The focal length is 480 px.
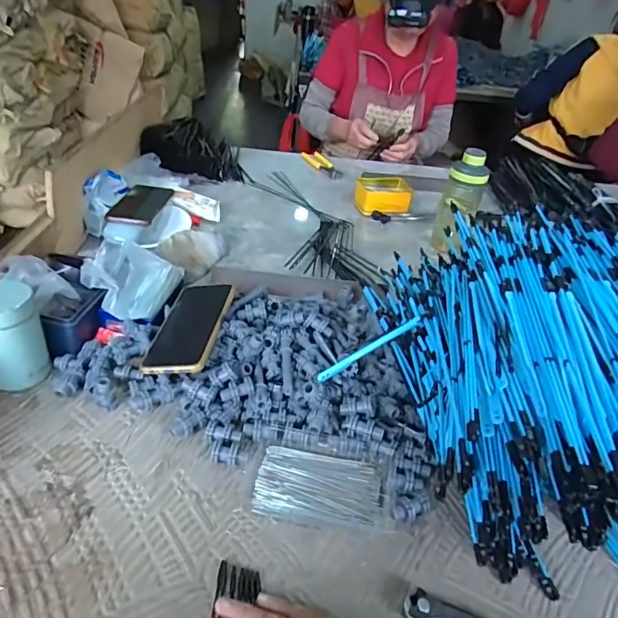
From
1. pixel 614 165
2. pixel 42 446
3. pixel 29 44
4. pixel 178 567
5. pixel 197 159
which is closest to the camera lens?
pixel 178 567

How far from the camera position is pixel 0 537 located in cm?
41.9

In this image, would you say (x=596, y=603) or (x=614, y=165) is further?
(x=614, y=165)

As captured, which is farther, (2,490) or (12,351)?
(12,351)

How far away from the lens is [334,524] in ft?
1.53

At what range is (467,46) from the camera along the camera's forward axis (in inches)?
97.99

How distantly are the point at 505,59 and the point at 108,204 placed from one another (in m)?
2.41

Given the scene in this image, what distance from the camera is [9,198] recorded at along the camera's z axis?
82.35 inches

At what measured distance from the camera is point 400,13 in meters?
1.16

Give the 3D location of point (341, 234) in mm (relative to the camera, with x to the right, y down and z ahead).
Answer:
(62, -144, 929)

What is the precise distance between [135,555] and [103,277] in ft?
1.11

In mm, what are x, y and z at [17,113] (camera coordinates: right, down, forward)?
(-1205, -807, 1994)

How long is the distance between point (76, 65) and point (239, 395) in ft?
8.23

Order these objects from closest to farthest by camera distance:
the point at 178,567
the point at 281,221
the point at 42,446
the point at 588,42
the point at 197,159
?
the point at 178,567
the point at 42,446
the point at 281,221
the point at 197,159
the point at 588,42

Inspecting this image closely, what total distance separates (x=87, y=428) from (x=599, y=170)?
5.660ft

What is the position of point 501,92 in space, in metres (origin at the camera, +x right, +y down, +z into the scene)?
(0.866, -0.975, 2.175)

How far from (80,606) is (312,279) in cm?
51.8

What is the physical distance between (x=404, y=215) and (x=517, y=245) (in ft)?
1.82

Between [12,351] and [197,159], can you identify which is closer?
[12,351]

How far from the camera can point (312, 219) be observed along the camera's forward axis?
0.99 m

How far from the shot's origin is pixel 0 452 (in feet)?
1.59

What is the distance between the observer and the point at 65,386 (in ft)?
1.79

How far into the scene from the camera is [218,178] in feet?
3.59
